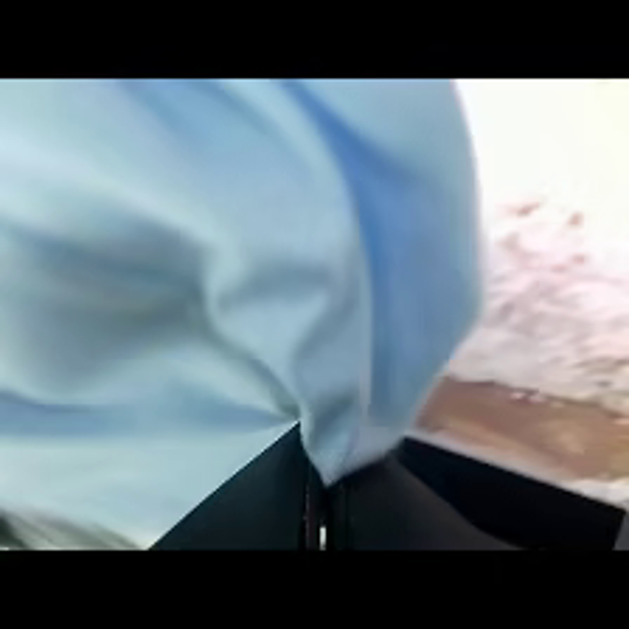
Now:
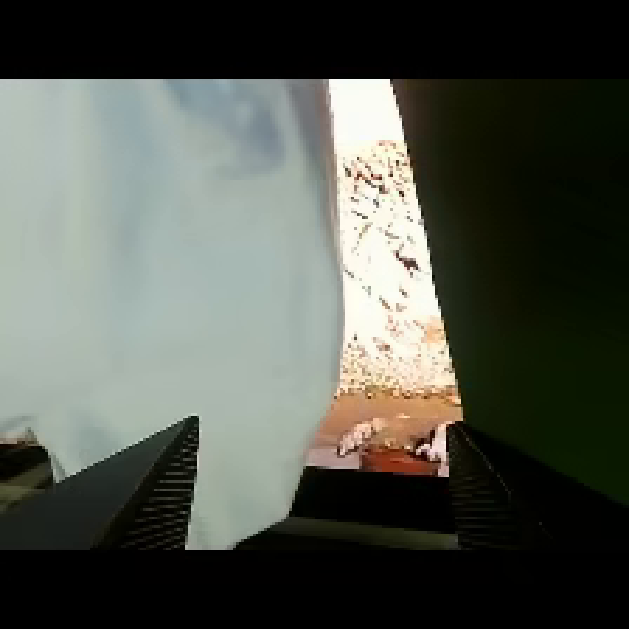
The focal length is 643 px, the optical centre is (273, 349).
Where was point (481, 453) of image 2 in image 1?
on the gripper
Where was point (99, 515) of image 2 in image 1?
on the gripper
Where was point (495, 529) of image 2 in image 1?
on the gripper
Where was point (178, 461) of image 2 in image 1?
on the gripper
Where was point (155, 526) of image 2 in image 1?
on the gripper
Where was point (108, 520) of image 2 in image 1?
on the gripper
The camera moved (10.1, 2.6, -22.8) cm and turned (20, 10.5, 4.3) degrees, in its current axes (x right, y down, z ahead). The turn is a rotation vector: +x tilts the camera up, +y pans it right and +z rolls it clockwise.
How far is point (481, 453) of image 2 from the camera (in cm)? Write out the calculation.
Same point in image 1: it moves with the camera, so can't triangulate
Depth by eye ≈ 13.9 cm
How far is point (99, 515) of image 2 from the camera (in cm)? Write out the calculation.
Same point in image 1: it moves with the camera, so can't triangulate
Depth by eye ≈ 10.9 cm
